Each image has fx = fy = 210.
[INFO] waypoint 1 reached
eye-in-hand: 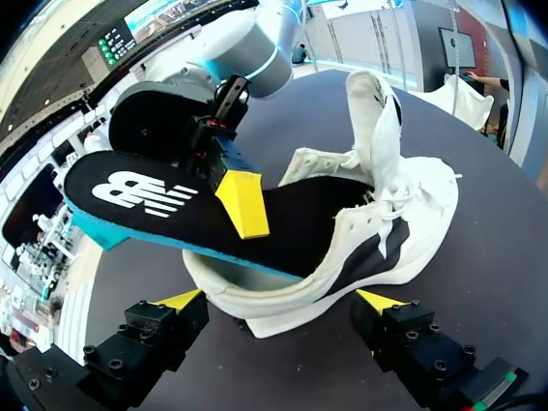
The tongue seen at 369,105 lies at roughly 116 mm from the camera.
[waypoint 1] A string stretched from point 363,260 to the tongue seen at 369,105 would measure 108 mm.
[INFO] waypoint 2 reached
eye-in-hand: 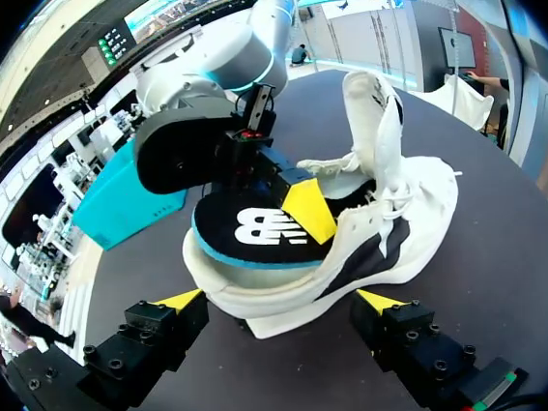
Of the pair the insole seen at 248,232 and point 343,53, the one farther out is point 343,53.
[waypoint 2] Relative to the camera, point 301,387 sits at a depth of 128 mm.
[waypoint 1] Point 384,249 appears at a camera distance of 136 mm.
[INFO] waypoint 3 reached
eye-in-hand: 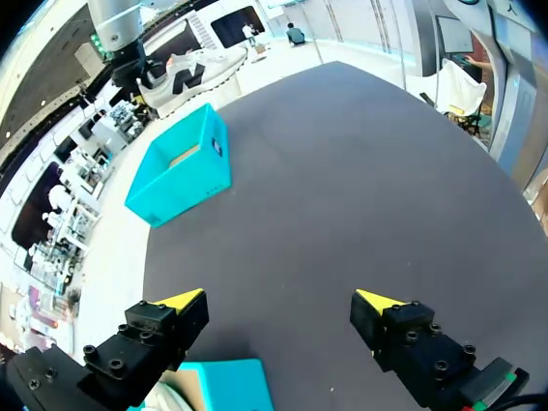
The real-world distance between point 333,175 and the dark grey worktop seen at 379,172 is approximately 98 mm.
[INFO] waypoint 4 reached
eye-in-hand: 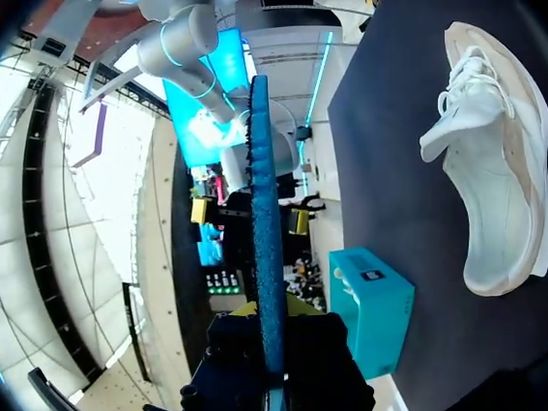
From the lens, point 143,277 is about 4729 mm away.
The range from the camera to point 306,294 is 6538 mm.
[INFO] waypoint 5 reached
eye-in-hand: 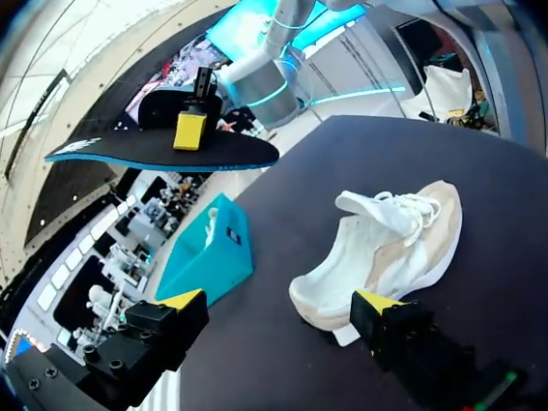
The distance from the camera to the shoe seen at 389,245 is 183 mm.
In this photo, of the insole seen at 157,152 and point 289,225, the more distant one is point 289,225.
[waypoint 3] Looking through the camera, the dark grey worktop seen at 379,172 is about 378 mm away.
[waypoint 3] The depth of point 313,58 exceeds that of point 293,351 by 3143 mm.
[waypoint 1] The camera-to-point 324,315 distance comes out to 173 mm.
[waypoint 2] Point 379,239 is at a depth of 128 mm.
